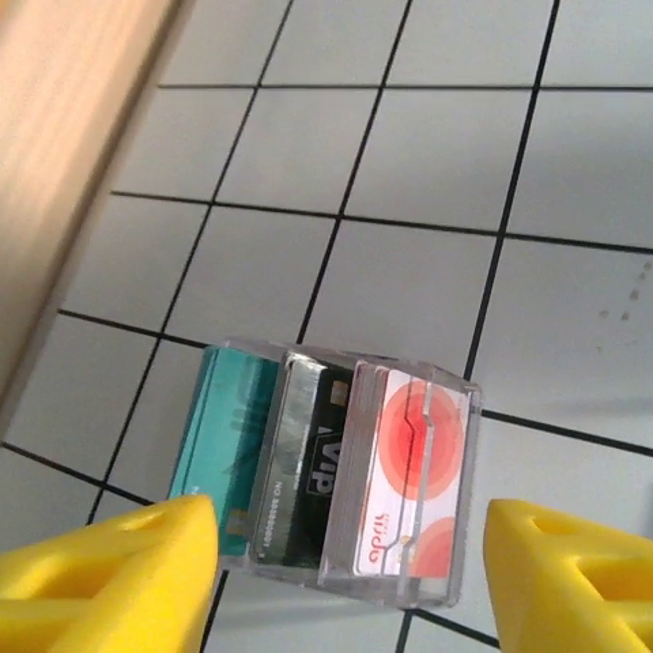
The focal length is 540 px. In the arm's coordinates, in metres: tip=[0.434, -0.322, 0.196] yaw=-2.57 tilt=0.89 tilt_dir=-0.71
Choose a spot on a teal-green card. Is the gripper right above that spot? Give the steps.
Teal-green card: at (225, 437)
Going straight down, the gripper lands at: (473, 538)
Error right in the image: about -0.099 m
Error up in the image: about 0.042 m
Image right, in the arm's axes = (cos(yaw), sin(yaw)) = (cos(-2.57), sin(-2.57)) = (-0.841, -0.541)
Image up, in the arm's axes = (-sin(yaw), cos(yaw)) = (0.541, -0.841)
Move = error right * image right + error up * image up = -0.099 * (-0.841, -0.541) + 0.042 * (0.541, -0.841) = (0.106, 0.018) m
Target = tip + move = (0.434, -0.322) + (0.106, 0.018) = (0.540, -0.304) m
Distance to move = sqrt(0.106^2 + 0.018^2) = 0.108 m
Lined up (within 0.02 m)? 0.108 >= 0.02, so no
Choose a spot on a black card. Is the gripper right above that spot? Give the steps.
Black card: at (309, 463)
Going straight down, the gripper lands at: (473, 538)
Error right in the image: about -0.064 m
Error up in the image: about 0.032 m
Image right, in the arm's axes = (cos(yaw), sin(yaw)) = (cos(-2.57), sin(-2.57)) = (-0.841, -0.541)
Image up, in the arm's axes = (-sin(yaw), cos(yaw)) = (0.541, -0.841)
Move = error right * image right + error up * image up = -0.064 * (-0.841, -0.541) + 0.032 * (0.541, -0.841) = (0.071, 0.008) m
Target = tip + move = (0.434, -0.322) + (0.071, 0.008) = (0.505, -0.314) m
Distance to move = sqrt(0.071^2 + 0.008^2) = 0.071 m
Lined up (within 0.02 m)? 0.071 >= 0.02, so no
